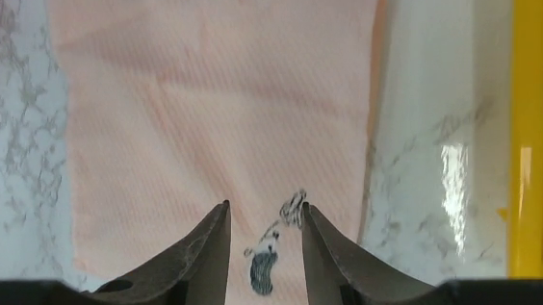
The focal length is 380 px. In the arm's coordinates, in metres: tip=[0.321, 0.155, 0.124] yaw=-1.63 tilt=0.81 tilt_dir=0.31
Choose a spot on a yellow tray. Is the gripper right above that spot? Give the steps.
Yellow tray: at (537, 218)
Going straight down, the gripper lands at: (327, 172)
Offset right in the picture ~ 0.107 m
Offset up in the picture ~ -0.007 m
Picture right, in the arm's axes = (cos(yaw), sin(yaw)) = (cos(-1.63), sin(-1.63)) = (-0.059, -0.998)
Picture up, in the arm's axes = (-sin(yaw), cos(yaw)) = (0.998, -0.059)
Move = offset right * picture right + offset up * picture up = 0.107 * (-0.059, -0.998) + (-0.007) * (0.998, -0.059) = (-0.013, -0.106) m
Target = tip + move = (0.321, 0.155) + (-0.013, -0.106) = (0.308, 0.049) m
Distance to move = sqrt((-0.013)**2 + (-0.106)**2) = 0.107 m
Lined up (within 0.02 m)? 0.107 >= 0.02, so no
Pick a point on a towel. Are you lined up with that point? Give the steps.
Towel: at (219, 88)
Going straight down, the gripper lands at: (327, 172)
Offset right in the picture ~ -0.080 m
Offset up in the picture ~ 0.059 m
Picture right, in the arm's axes = (cos(yaw), sin(yaw)) = (cos(-1.63), sin(-1.63)) = (-0.059, -0.998)
Picture up, in the arm's axes = (-sin(yaw), cos(yaw)) = (0.998, -0.059)
Move = offset right * picture right + offset up * picture up = -0.080 * (-0.059, -0.998) + 0.059 * (0.998, -0.059) = (0.064, 0.076) m
Target = tip + move = (0.321, 0.155) + (0.064, 0.076) = (0.385, 0.231) m
Distance to move = sqrt(0.064**2 + 0.076**2) = 0.099 m
Lined up (within 0.02 m)? 0.099 >= 0.02, so no
